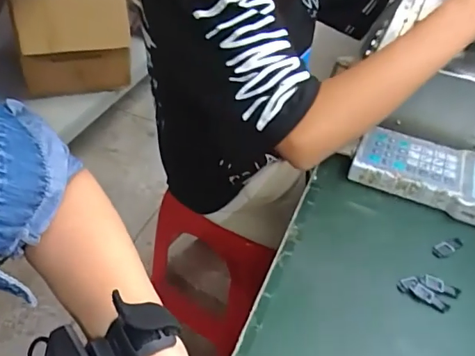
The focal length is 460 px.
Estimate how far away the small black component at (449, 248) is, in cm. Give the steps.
Edge pixels: (433, 255), (460, 239)
True size ≈ 3.4 cm
Size in the image = √((460 - 433)² + (255 - 239)²) = 31 px
Distance = focal length × true size / size in the image = 460 × 3.4 / 31 = 50.5 cm
